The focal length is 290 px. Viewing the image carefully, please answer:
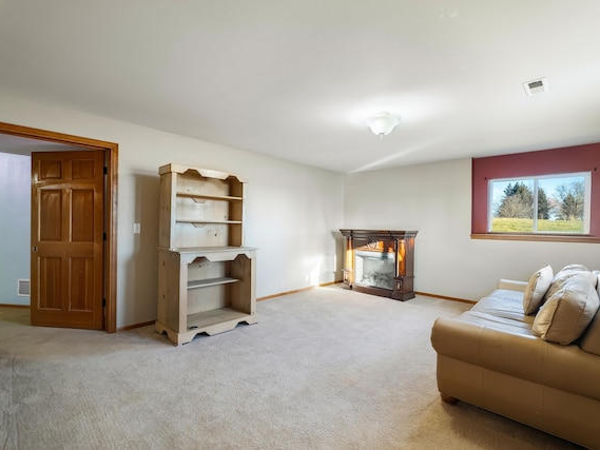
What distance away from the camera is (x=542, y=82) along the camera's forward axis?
2.13 m

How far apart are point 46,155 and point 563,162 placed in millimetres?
6451

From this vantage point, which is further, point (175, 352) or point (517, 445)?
point (175, 352)

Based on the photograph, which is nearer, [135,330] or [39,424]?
[39,424]

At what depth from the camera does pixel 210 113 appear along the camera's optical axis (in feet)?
9.63

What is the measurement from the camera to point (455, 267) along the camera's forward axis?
4.63 metres

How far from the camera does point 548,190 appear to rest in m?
3.97

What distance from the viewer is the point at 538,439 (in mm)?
1593

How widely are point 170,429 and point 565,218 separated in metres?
5.02

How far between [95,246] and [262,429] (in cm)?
278

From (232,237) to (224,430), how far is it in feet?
8.18

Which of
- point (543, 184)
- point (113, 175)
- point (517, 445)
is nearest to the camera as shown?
point (517, 445)

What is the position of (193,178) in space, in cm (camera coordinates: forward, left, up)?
(366, 132, 58)

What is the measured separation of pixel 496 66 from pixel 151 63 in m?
2.39

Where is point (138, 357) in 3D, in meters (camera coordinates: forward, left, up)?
(2.61, 1.42, -1.17)

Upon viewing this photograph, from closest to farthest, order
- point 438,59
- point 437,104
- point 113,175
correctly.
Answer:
point 438,59
point 437,104
point 113,175

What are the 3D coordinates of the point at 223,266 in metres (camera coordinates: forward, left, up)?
(3.93, 1.03, -0.55)

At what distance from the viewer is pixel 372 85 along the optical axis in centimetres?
228

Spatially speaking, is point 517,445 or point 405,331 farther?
point 405,331

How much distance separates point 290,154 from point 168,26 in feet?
9.69

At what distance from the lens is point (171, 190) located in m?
3.10

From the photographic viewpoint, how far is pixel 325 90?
2.38 metres

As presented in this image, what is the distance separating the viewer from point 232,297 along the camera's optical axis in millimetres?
3918
